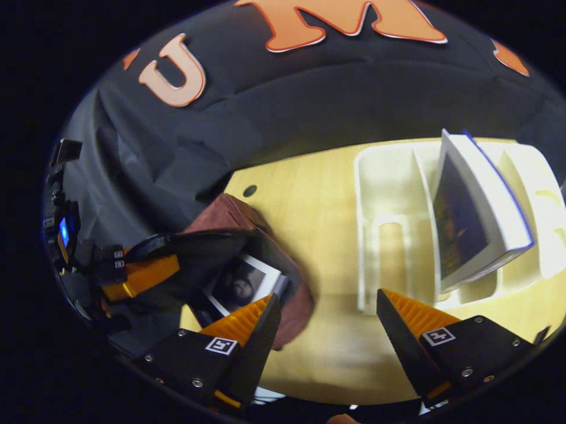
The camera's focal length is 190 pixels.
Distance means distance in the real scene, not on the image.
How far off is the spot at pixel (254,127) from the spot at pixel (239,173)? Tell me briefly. Best guess: 26.5cm.
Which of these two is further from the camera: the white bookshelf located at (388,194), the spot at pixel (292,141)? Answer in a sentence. My answer is the spot at pixel (292,141).
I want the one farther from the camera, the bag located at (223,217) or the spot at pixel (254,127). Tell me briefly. Farther: the spot at pixel (254,127)
